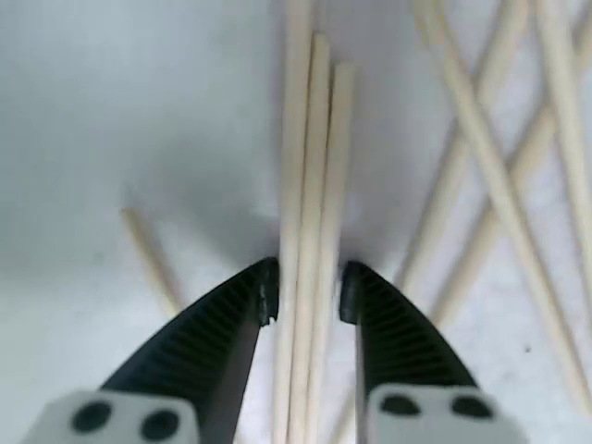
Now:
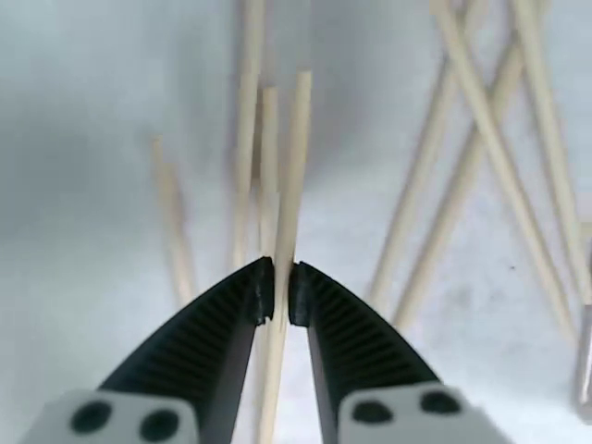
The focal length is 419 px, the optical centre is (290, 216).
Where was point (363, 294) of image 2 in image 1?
hidden
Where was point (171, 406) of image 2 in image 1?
on the gripper
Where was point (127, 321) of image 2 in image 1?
hidden
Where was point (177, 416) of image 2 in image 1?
on the gripper
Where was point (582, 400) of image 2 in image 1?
out of view
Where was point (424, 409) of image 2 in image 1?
on the gripper
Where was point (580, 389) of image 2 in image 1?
out of view
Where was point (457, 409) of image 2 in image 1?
on the gripper
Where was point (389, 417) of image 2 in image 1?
on the gripper
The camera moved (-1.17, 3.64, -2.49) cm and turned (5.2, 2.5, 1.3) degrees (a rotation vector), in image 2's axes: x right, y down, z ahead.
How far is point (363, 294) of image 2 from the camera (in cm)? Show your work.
In image 1: hidden, so can't triangulate
Estimated depth ≈ 16.7 cm
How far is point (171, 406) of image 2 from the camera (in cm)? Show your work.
In image 1: it moves with the camera, so can't triangulate
Estimated depth ≈ 7.5 cm
